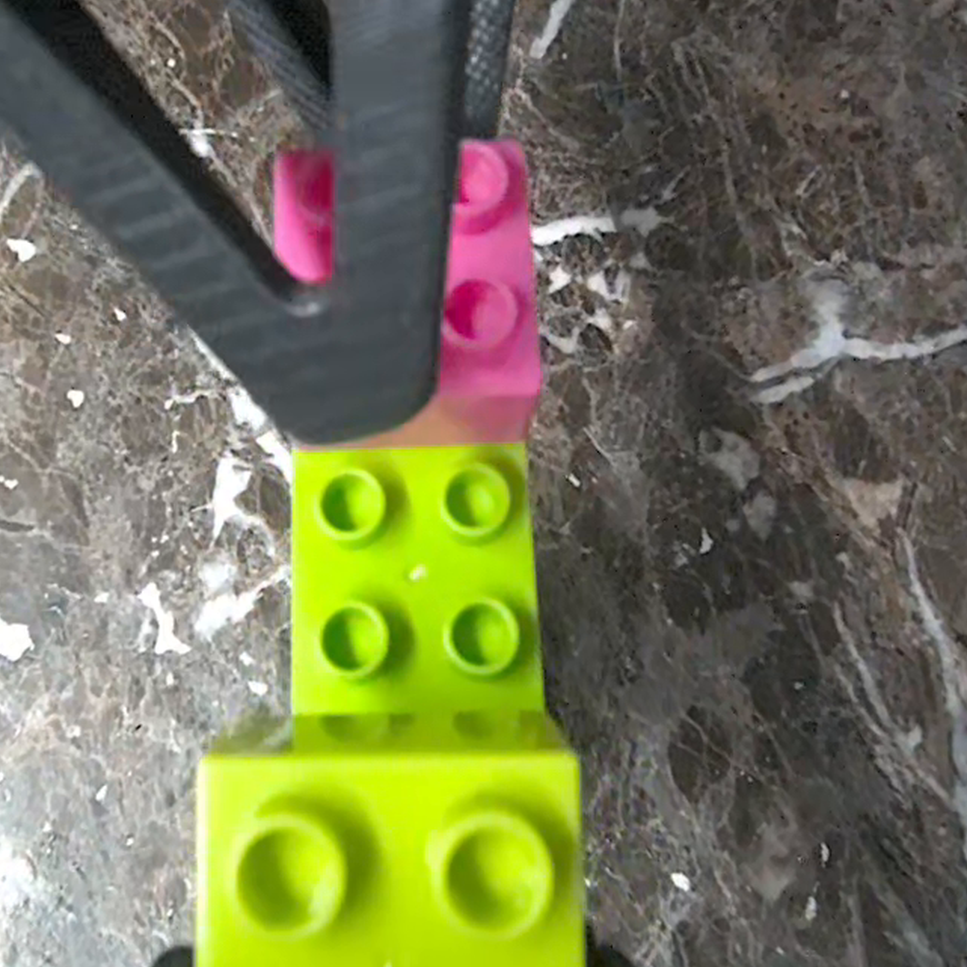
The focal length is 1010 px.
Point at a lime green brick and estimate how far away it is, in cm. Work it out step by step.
Location: (386, 952)
Edges: (196, 950), (586, 950)
Apparent size = 586 − 196 = 390 px
Physical size ≈ 3.1 cm
Depth = focal length × physical size ÷ apparent size = 1010 × 3.1 ÷ 390 = 8.0 cm
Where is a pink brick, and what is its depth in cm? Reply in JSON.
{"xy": [488, 392], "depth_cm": 12.0}
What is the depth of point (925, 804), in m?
0.238
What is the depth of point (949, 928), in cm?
23.1
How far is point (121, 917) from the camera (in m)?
0.235
